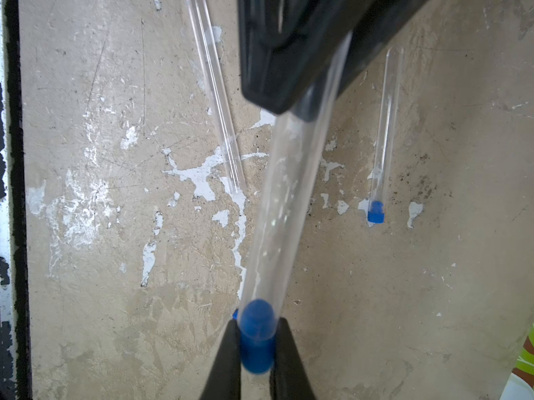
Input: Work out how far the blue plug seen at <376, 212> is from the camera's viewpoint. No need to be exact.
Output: 24 centimetres
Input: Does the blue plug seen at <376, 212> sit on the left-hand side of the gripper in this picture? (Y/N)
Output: N
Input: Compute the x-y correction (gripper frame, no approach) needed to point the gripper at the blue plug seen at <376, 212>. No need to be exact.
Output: right: 13 centimetres / down: 3 centimetres
